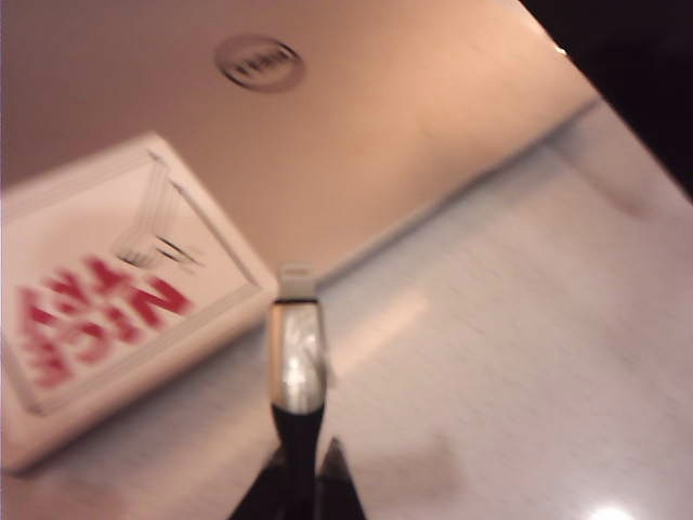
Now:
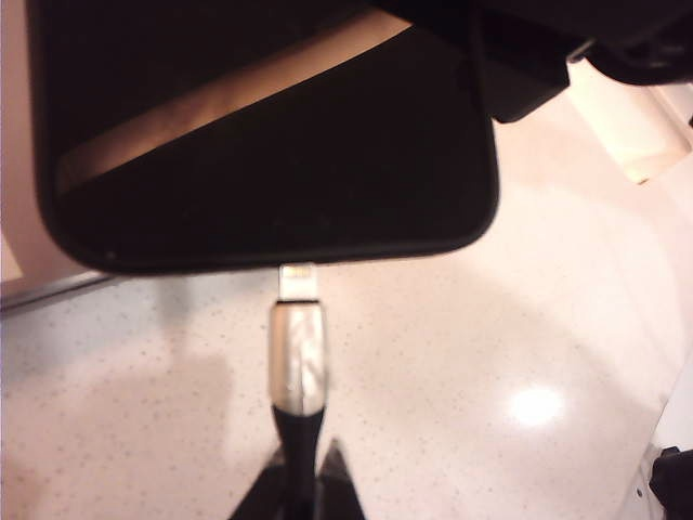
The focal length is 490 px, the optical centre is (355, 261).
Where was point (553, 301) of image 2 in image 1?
out of view
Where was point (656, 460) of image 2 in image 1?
out of view
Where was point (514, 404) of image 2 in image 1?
out of view
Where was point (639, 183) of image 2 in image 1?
out of view
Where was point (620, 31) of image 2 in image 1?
out of view
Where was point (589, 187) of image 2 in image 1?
out of view
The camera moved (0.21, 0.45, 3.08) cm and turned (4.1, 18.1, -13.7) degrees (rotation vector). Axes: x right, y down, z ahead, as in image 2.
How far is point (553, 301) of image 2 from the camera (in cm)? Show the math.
Match in image 1: out of view, so can't triangulate
Estimated depth ≈ 30.9 cm
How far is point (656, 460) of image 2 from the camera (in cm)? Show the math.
Match in image 1: out of view, so can't triangulate
Estimated depth ≈ 28.6 cm
